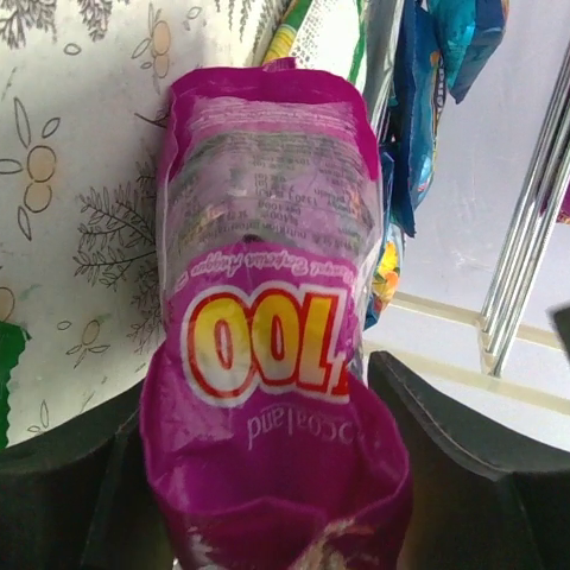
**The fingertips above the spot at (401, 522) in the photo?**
yes

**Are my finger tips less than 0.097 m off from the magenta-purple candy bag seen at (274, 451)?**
yes

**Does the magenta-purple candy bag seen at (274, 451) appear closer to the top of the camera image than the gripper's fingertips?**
no

